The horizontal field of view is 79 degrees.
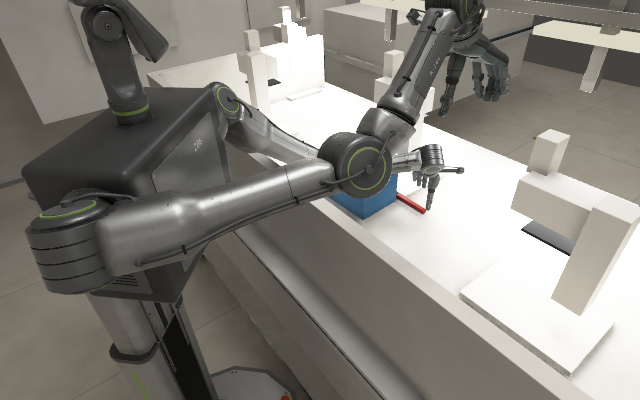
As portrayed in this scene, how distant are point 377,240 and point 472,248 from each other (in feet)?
1.893

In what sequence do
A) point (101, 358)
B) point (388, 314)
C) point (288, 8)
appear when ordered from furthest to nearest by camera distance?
point (288, 8)
point (101, 358)
point (388, 314)

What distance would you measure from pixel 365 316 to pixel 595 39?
1.049m

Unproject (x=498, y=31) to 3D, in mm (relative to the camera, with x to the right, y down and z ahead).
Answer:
(1612, -1522, 3522)

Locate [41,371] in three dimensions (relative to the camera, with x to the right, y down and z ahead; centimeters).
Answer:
(-144.0, 88.7, 201.6)

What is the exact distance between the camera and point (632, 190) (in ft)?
10.049

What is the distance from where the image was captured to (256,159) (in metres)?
1.192

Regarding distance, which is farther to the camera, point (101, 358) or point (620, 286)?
point (101, 358)

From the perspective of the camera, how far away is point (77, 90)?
8.564 feet

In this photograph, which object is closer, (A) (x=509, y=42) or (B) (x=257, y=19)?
(B) (x=257, y=19)

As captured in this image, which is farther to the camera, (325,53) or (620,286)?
(325,53)

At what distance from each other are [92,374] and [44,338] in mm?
437

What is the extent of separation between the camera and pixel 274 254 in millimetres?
1319

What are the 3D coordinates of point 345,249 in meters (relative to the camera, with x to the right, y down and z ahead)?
(0.062, 0.120, 0.944)

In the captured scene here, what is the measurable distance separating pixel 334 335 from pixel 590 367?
632 mm

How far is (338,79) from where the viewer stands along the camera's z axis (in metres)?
3.507

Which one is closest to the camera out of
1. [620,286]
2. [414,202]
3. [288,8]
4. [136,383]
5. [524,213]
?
[524,213]

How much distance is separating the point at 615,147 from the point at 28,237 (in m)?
4.428

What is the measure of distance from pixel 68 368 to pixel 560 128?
4.508 metres

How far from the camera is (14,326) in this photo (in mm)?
2252

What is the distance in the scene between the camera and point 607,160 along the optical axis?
3432mm

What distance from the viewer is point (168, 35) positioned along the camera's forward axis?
9.101ft

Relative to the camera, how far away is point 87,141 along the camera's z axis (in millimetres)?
650
